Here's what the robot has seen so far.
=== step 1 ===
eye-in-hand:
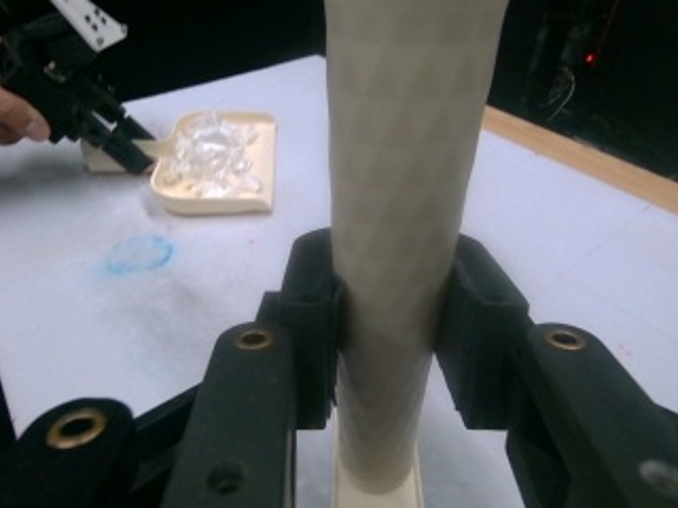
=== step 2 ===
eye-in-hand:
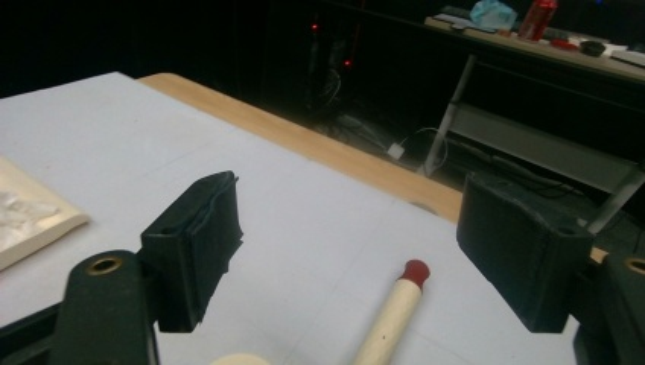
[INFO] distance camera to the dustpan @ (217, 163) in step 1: 41.6 cm.
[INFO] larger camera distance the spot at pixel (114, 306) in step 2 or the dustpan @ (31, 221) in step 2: The dustpan @ (31, 221) in step 2.
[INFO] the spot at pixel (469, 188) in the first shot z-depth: 42.9 cm.
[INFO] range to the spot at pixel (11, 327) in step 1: 30.1 cm.
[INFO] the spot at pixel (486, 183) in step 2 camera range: 9.1 cm.
